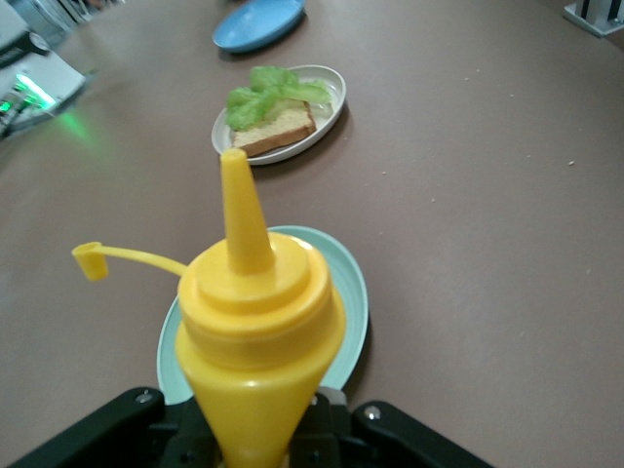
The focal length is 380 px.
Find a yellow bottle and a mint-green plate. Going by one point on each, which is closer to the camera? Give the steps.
Yellow bottle: at (260, 331), depth: about 8.7 cm
Mint-green plate: at (347, 277), depth: about 33.1 cm
Comparison: 8.7 < 33.1
Closer to the camera: yellow bottle
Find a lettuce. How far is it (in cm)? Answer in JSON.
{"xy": [274, 83], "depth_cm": 53.3}
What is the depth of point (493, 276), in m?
0.301
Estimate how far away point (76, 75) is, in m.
0.936
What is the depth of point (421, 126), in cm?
43.6
